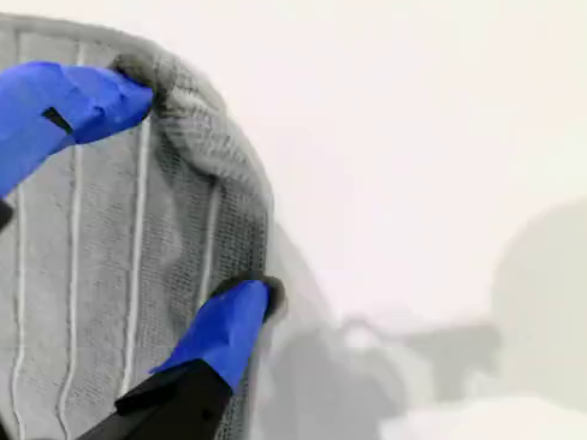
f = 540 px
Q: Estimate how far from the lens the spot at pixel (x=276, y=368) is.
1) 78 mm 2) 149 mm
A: 2
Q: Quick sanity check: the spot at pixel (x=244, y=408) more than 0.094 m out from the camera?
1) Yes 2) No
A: 1
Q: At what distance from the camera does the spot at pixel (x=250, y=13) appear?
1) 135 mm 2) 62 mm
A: 1
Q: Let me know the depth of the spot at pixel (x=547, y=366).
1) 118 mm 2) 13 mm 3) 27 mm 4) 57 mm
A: 1
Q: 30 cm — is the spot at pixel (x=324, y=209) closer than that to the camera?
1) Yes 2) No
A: 1
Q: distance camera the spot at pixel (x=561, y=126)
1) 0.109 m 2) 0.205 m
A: 1
